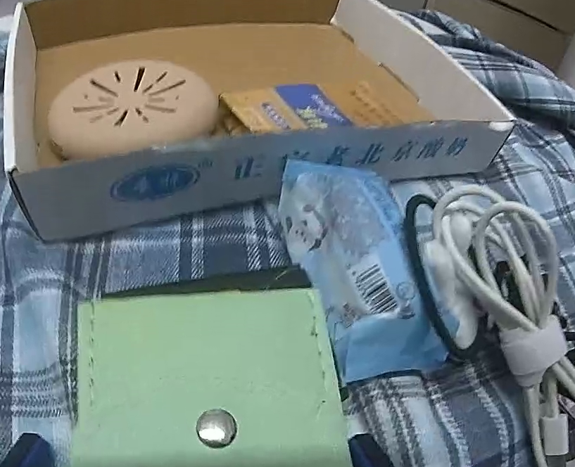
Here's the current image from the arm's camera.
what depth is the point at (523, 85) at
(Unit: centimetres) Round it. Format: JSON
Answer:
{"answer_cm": 31}
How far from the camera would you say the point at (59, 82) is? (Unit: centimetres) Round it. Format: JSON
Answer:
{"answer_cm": 21}
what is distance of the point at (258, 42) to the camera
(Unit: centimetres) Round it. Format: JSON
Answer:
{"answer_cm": 28}
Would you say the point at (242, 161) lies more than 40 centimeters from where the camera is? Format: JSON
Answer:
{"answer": false}
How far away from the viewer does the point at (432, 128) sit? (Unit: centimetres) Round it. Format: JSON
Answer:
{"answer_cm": 19}
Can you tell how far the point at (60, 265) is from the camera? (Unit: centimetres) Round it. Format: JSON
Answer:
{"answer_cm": 14}
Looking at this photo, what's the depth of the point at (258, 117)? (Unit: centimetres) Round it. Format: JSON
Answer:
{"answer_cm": 19}
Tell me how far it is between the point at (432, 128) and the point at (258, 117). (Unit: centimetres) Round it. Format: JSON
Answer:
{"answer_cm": 8}
